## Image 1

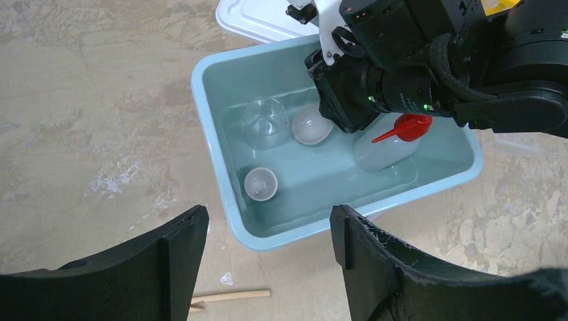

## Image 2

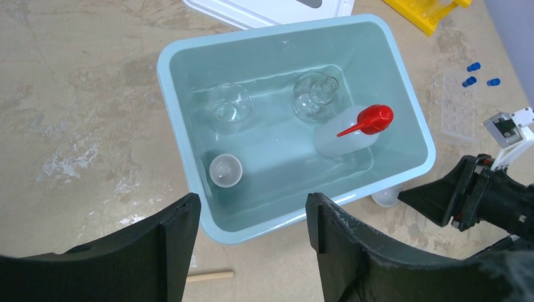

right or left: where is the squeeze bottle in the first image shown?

Right

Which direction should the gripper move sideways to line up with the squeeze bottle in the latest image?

Right

